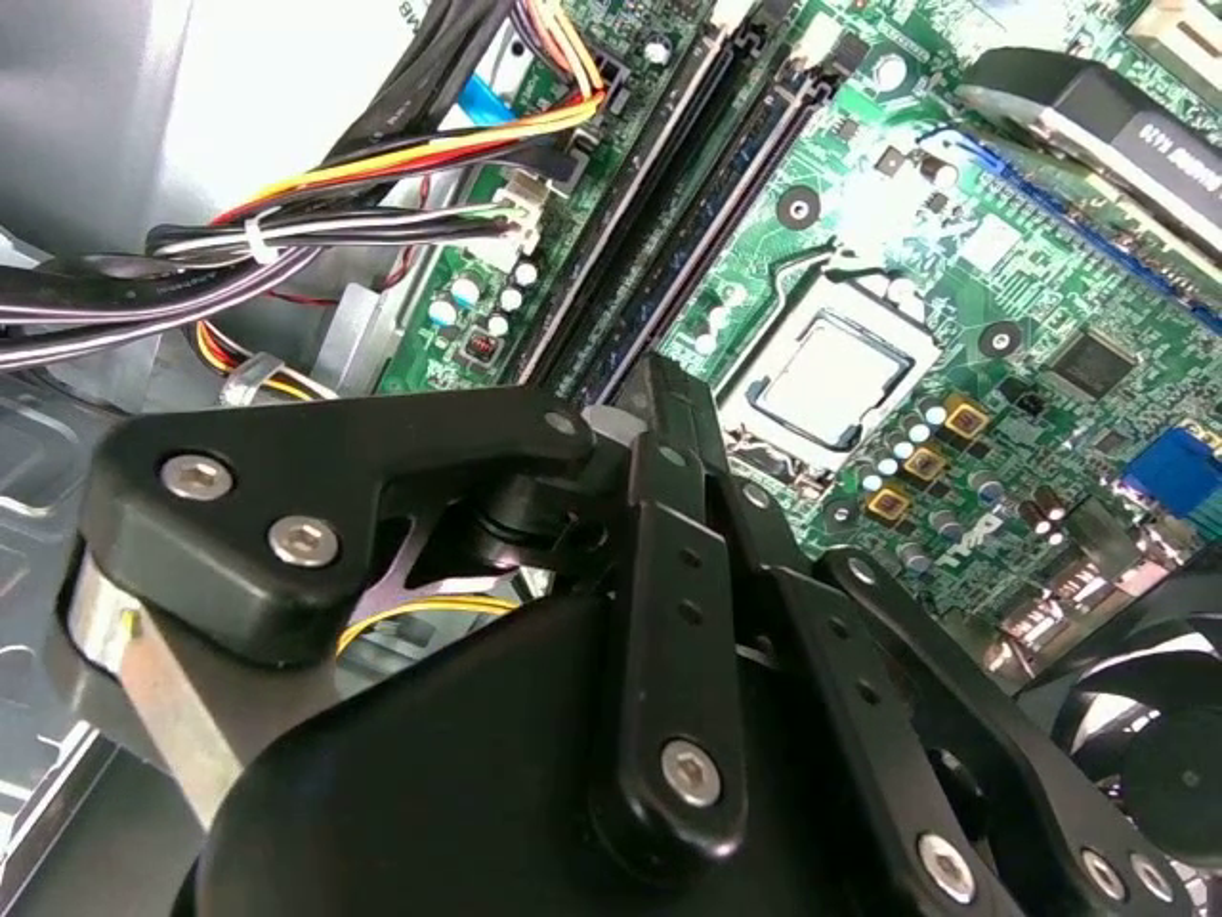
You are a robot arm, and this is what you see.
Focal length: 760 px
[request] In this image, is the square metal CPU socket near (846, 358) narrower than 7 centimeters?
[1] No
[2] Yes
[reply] [2] Yes
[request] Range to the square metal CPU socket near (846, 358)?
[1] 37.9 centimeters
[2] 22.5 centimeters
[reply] [2] 22.5 centimeters
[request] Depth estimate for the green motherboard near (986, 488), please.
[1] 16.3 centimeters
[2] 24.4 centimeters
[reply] [2] 24.4 centimeters
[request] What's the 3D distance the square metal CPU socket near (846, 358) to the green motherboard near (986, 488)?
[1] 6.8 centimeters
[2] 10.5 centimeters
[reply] [1] 6.8 centimeters
